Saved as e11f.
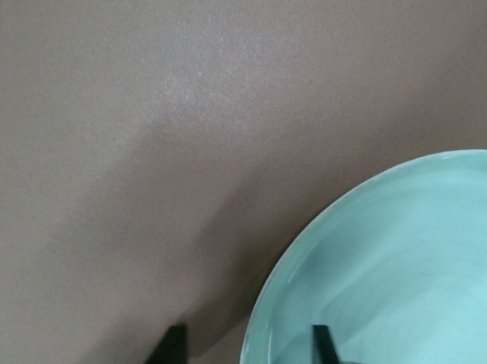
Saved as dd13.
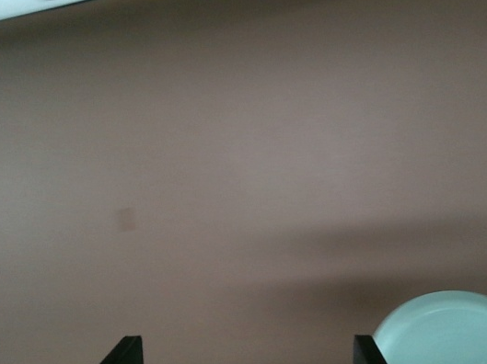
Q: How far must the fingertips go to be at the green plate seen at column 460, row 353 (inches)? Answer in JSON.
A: {"value_in": 12.2}
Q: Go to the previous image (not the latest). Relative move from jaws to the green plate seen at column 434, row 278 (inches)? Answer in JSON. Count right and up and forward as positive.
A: {"right_in": 3.3, "up_in": 1.2, "forward_in": -0.1}
